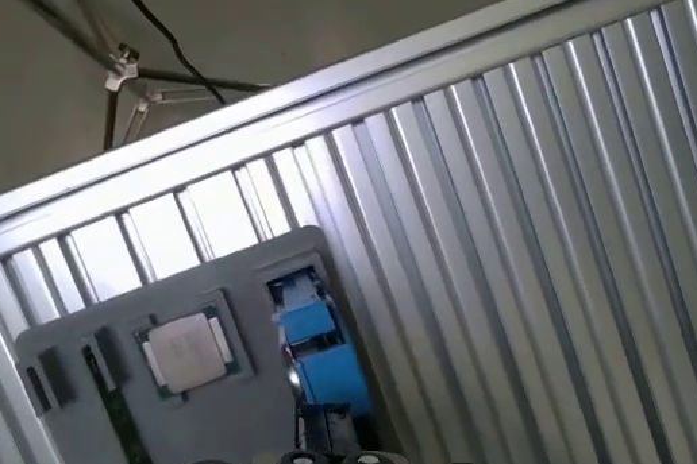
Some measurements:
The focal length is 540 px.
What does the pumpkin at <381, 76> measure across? pumpkin not found
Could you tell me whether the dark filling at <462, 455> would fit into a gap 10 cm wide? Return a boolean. no dark filling visible
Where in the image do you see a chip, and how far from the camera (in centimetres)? <189, 348>, 31.9 cm
